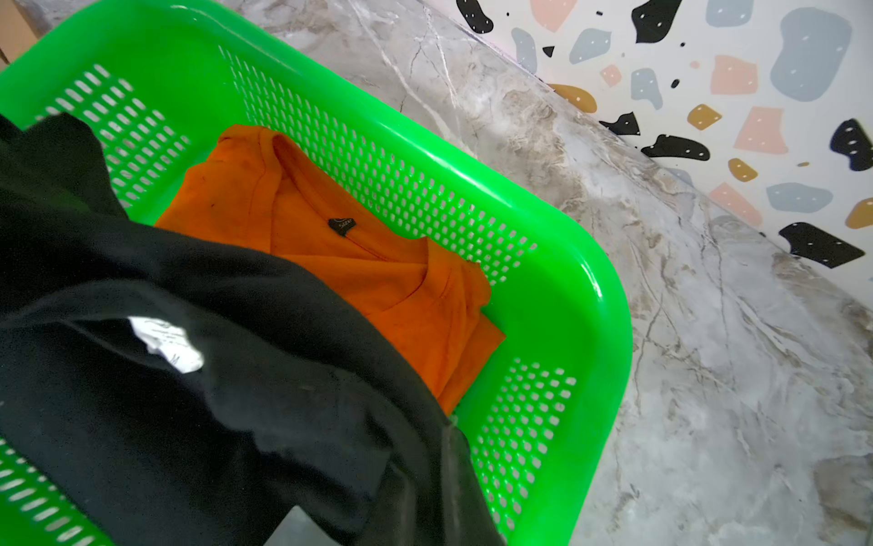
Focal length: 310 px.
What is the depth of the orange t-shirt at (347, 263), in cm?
23.6
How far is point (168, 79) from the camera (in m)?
0.217
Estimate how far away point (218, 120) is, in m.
0.249
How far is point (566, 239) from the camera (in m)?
0.168
